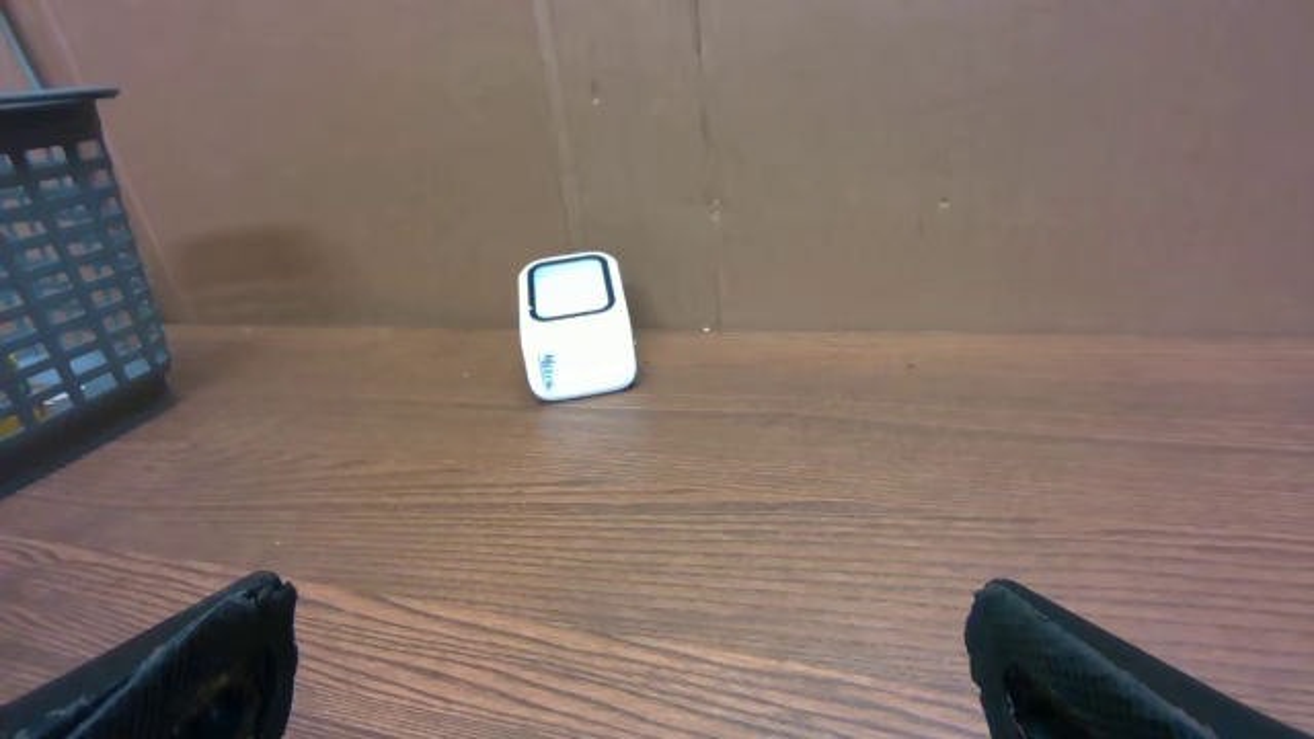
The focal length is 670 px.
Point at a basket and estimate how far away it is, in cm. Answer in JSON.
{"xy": [85, 352], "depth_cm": 55.0}
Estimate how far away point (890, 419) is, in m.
0.467
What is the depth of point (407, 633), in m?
0.341
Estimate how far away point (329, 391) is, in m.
0.627
